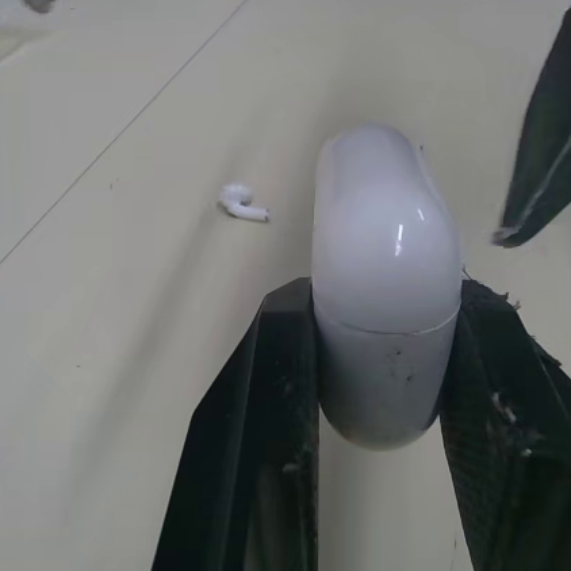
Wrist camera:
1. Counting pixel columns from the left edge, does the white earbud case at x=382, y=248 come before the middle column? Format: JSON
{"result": "no"}
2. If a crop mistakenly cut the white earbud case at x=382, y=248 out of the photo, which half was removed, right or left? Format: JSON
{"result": "right"}
